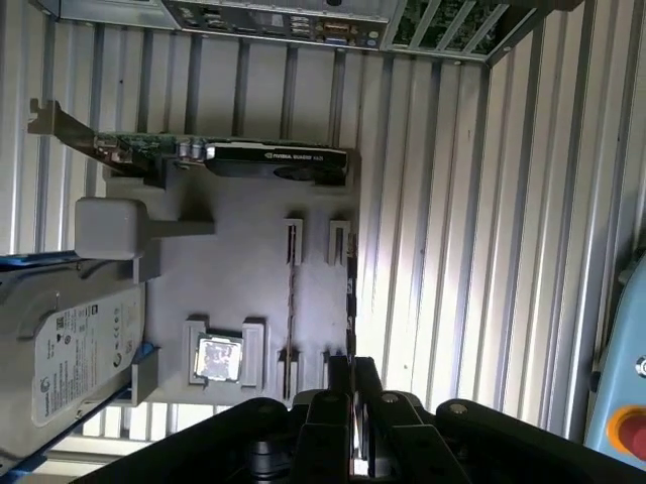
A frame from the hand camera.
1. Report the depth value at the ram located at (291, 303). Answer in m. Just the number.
0.324
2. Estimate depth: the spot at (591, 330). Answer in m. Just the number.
0.335
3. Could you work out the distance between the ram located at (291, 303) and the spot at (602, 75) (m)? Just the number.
0.314
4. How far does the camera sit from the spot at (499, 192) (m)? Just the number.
0.327
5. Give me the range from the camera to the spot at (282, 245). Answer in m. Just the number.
0.322
